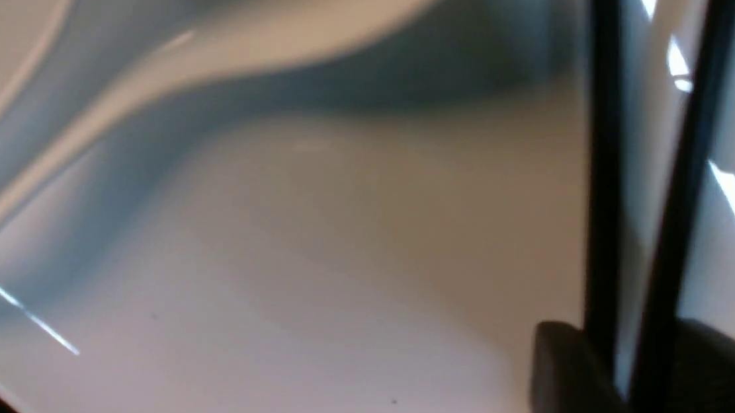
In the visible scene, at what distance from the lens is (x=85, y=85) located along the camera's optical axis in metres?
0.12

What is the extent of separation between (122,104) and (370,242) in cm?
5.6

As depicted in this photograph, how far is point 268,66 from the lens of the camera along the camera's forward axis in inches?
4.51

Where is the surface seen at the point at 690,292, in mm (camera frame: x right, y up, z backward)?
(69, -18, -126)

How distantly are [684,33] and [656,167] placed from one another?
0.082 feet

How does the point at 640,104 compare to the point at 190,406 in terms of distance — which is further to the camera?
the point at 190,406

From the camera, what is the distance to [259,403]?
0.493ft

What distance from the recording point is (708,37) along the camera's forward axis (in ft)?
0.34

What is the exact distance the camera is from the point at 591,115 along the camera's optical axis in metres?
0.11

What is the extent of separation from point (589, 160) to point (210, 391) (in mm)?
104

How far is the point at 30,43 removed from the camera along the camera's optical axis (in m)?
0.12

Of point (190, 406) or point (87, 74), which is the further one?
point (190, 406)

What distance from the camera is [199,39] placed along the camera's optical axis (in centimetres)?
11.4

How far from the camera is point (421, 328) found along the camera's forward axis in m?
0.14

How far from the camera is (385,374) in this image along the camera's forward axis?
0.14m

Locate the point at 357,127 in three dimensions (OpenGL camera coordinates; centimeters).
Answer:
(-0.2, 1.6, -11.8)

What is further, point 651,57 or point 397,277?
point 397,277

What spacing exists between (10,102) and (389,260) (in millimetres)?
80

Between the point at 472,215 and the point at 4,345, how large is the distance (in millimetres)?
116

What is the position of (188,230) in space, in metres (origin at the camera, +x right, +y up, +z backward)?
(-0.038, -0.005, -0.129)
